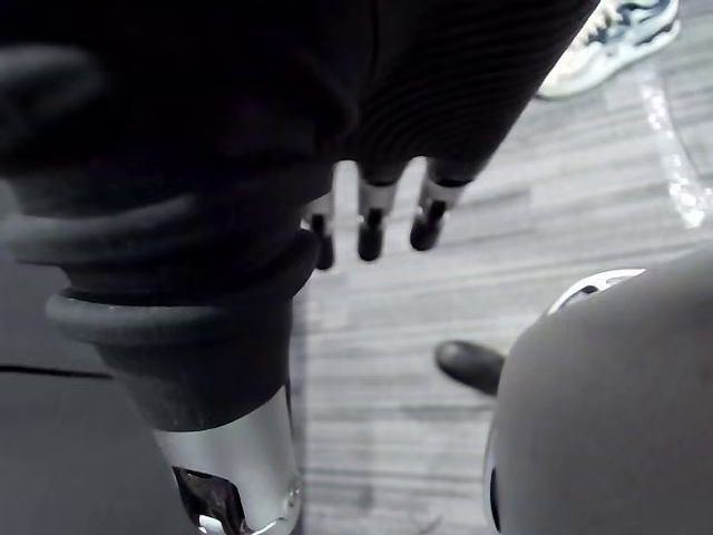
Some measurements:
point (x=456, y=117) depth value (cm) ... 8.1
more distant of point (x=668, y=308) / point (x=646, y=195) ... point (x=646, y=195)
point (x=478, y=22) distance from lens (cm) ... 6.0
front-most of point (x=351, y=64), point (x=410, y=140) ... point (x=351, y=64)
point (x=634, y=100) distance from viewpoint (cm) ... 47.0
